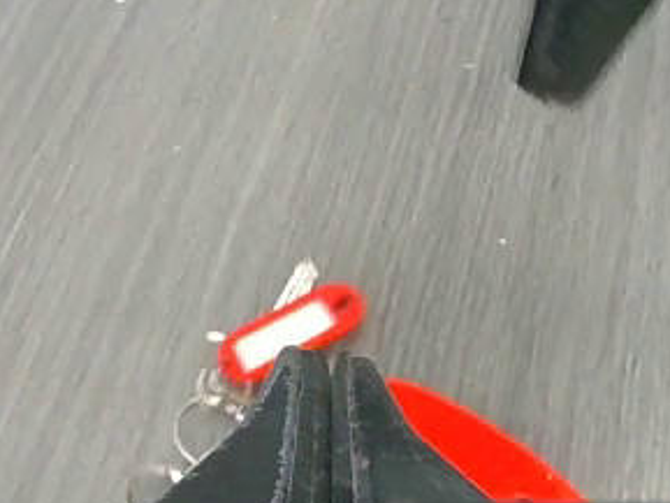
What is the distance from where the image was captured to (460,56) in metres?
0.33

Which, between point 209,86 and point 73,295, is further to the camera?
point 209,86

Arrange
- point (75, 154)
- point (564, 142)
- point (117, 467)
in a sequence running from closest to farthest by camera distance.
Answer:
point (117, 467) → point (564, 142) → point (75, 154)

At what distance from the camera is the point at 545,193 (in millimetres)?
296

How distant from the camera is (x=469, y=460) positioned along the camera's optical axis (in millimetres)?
249

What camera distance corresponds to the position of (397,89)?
332 mm

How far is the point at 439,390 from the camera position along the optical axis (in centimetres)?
26.8

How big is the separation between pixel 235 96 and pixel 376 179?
0.07 meters

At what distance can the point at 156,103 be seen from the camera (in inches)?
13.86

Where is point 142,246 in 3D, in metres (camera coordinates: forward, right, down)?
(0.317, -0.067, -0.002)

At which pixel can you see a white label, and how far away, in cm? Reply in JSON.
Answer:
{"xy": [293, 327], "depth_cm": 28.0}

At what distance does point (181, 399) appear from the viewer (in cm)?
28.3

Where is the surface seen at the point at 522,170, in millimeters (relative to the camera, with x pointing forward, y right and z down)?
(303, 62, -27)

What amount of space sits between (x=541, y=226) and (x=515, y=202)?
0.040ft

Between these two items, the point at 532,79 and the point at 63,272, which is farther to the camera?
the point at 63,272

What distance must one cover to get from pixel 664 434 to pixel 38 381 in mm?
194

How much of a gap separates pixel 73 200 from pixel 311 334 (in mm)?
114

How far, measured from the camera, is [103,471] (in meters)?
0.28
